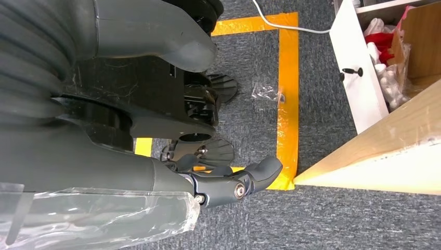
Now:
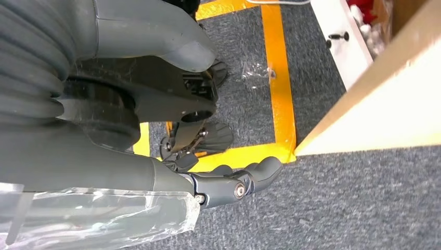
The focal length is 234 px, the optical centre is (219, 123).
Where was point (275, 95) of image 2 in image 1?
[282, 120]
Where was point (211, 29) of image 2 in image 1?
[228, 46]
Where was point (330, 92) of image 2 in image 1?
[338, 125]
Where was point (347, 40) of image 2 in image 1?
[360, 75]
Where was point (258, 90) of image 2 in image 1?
[266, 113]
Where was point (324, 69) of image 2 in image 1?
[335, 100]
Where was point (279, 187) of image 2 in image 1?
[273, 214]
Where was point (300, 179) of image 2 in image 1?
[296, 209]
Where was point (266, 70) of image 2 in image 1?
[276, 93]
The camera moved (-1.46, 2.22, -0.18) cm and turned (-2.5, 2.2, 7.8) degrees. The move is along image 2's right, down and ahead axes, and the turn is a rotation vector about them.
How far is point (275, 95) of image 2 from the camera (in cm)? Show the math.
In image 1: (282, 120)
Lens distortion: small
Corrected for the turn = (282, 120) rotated by (2.5, -2.2, -7.8) degrees = (271, 102)
Disparity in y = 102 - 95 = 7 px, too small to triangulate
Depth ≈ 74.4 cm
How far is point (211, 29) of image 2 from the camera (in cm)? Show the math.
In image 1: (228, 46)
Lens distortion: small
Corrected for the turn = (228, 46) rotated by (2.5, -2.2, -7.8) degrees = (208, 35)
Disparity in y = 35 - 29 = 6 px, too small to triangulate
Depth ≈ 84.6 cm
